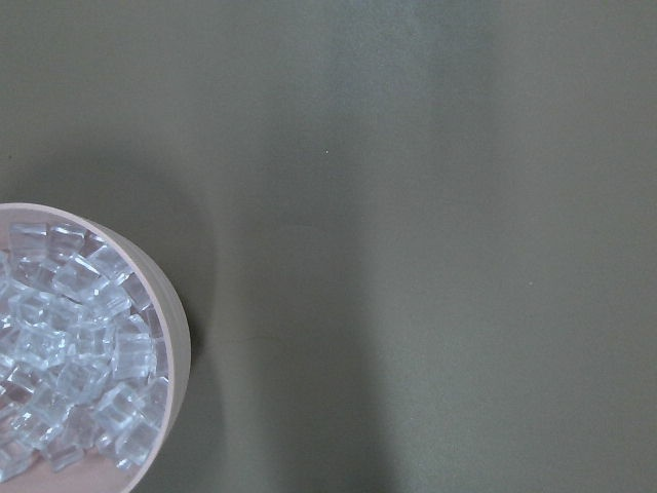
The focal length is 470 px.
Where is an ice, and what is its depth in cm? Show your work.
Location: (110, 264)
Edges: (96, 251), (125, 279)
Span in the image = sqrt((125 - 96)^2 + (279 - 251)^2) = 40 px
Actual span ≈ 2.5 cm
Distance from the camera = focal length * actual span / span in the image = 470 * 2.5 / 40 = 29.4 cm
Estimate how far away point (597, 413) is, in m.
0.337
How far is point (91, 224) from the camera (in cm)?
28.3
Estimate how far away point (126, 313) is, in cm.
32.1
